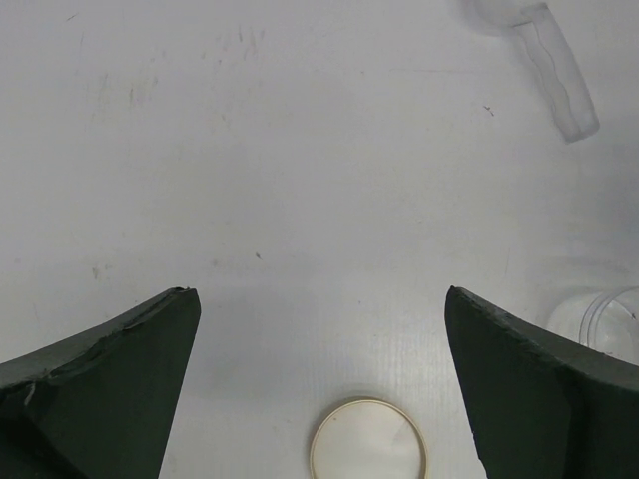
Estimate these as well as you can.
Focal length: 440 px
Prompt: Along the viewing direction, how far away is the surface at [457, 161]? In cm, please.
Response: 37.0 centimeters.

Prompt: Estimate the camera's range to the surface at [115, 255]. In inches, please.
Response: 14.1 inches.

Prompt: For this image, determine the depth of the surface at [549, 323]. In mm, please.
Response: 337 millimeters.

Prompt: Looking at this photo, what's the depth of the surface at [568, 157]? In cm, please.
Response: Roughly 36.8 centimeters from the viewpoint.

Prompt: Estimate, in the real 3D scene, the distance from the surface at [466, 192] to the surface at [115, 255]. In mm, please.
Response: My estimate is 298 millimeters.

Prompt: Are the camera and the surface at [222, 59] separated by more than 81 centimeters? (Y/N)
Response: N

